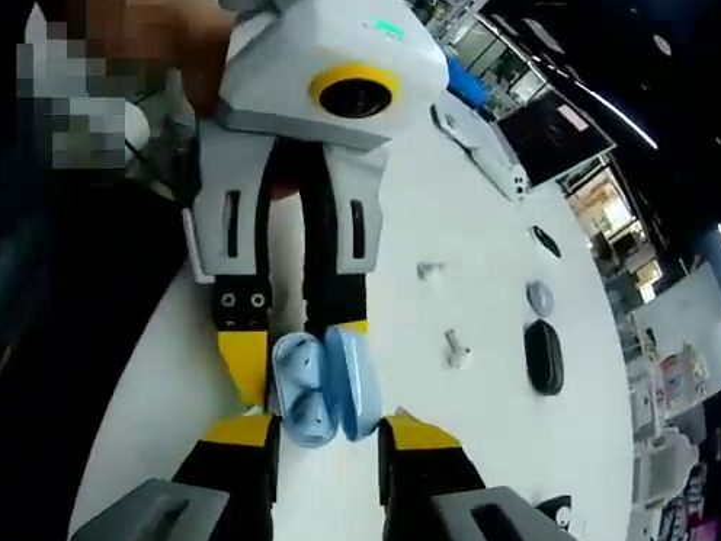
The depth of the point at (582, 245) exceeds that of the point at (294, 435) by 82 cm.
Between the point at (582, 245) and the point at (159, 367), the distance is 124 cm.
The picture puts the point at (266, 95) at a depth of 8 cm.
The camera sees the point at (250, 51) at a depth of 7 cm.
